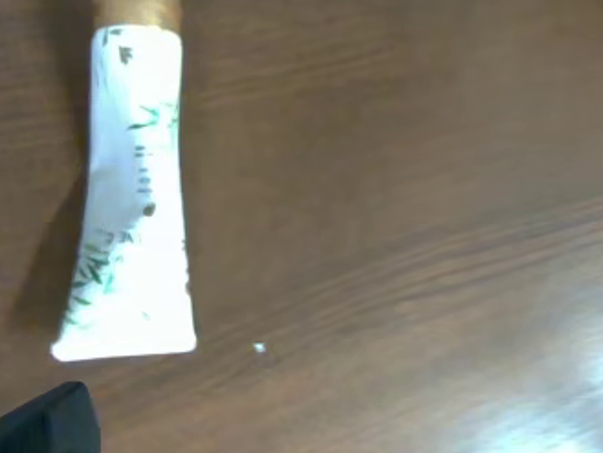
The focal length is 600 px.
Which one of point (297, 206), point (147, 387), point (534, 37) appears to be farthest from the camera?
point (534, 37)

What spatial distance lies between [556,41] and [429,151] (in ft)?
0.51

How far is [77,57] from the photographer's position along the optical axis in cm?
38.4

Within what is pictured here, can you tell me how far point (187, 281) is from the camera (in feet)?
1.23

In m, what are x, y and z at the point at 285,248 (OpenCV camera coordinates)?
(-0.009, 0.014, 0.402)

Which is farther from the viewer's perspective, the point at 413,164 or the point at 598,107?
the point at 598,107

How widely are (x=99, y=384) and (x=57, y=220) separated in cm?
9.9

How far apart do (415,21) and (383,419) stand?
28.9 centimetres

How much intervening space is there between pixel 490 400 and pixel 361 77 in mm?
253

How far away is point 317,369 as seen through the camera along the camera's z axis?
1.314 ft

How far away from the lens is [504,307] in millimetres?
435

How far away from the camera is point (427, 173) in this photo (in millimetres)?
428

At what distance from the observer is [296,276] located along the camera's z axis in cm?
40.2

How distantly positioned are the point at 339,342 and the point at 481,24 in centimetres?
26.6

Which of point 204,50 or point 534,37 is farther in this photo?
point 534,37

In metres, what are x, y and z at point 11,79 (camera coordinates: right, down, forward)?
(-0.168, -0.087, 0.375)

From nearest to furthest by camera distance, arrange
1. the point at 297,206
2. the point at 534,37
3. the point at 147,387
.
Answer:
1. the point at 147,387
2. the point at 297,206
3. the point at 534,37

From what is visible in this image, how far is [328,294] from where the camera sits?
0.41 m

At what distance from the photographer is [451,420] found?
41.8 cm

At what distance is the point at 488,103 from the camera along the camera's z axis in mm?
444

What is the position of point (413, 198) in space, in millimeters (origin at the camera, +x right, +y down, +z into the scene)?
(81, -20, 425)

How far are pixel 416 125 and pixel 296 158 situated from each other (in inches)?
3.73

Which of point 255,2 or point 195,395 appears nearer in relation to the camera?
point 195,395
